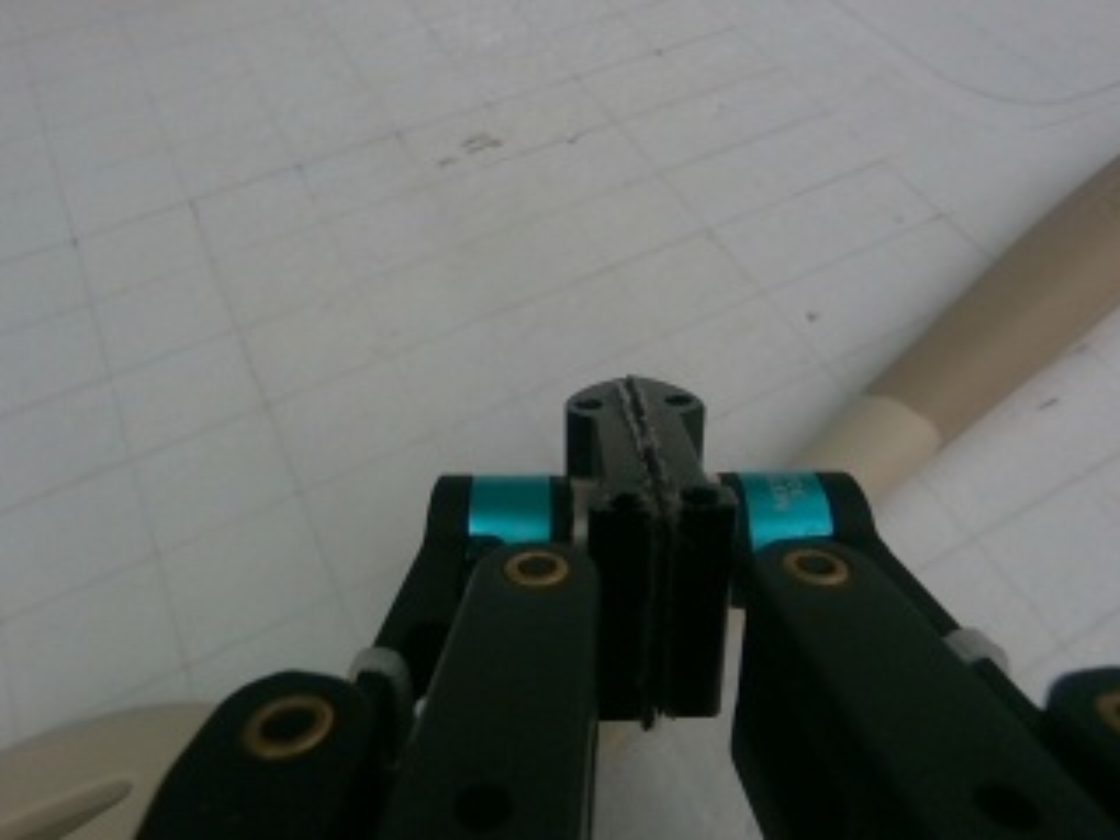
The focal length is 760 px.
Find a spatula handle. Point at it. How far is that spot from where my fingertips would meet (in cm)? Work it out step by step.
Where the fingertips would meet: at (609, 463), depth ≈ 11.2 cm
Spatula handle: at (1069, 278), depth ≈ 14.2 cm
Forward = object depth - fingertip depth = 14.2 - 11.2 = 3.0 cm
Right of the fingertips ≈ 8.9 cm
Down from the fingertips ≈ -3.3 cm
Total distance = √(forward² + right² + down²) = √(3.0² + 8.9² + (-3.3)²) = 10.0 cm
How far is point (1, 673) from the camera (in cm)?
11.1
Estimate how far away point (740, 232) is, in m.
0.160
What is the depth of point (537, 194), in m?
0.165
